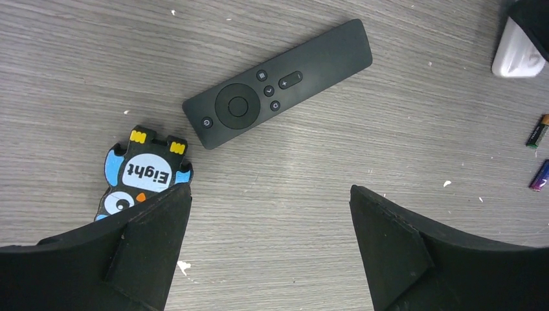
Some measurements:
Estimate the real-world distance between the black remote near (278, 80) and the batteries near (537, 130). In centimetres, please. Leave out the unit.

33.4

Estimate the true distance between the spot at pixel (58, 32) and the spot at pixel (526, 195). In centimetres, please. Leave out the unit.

50.6

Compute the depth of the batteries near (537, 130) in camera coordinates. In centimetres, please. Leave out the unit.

32.8

